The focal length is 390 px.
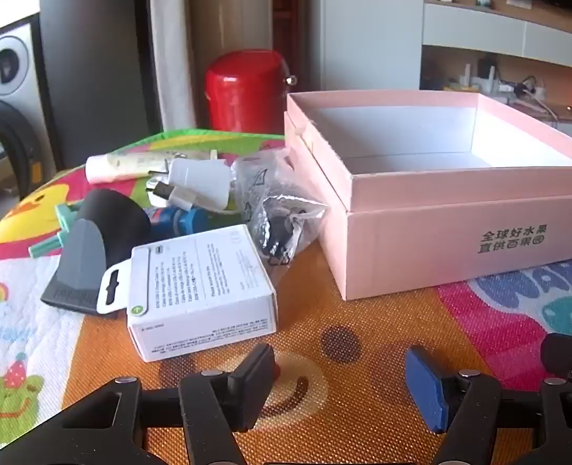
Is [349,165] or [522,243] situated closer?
[522,243]

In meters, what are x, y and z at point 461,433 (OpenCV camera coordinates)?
(0.034, 0.040, 0.065)

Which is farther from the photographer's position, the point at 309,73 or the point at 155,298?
the point at 309,73

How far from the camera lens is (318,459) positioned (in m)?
0.12

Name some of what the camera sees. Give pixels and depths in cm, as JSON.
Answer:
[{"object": "red pot", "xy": [245, 90], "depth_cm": 107.4}, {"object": "white charger plug", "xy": [197, 180], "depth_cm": 26.6}, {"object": "white carton", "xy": [203, 288], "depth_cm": 17.7}, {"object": "cream tube", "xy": [126, 165], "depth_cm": 34.8}]

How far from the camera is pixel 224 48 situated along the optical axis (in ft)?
4.29

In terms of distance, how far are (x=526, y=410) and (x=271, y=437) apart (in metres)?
0.10

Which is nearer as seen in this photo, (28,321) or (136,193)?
(28,321)

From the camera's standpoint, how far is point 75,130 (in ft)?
3.57

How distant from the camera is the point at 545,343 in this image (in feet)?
0.47

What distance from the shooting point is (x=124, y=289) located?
180mm

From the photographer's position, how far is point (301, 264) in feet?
0.76

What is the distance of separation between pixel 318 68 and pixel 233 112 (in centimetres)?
63.2

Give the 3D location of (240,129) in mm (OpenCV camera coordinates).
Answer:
(-140, -309, 1156)

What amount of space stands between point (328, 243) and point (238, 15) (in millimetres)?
1326

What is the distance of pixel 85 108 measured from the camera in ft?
3.47

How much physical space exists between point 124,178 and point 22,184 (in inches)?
37.95

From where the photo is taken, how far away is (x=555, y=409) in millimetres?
64
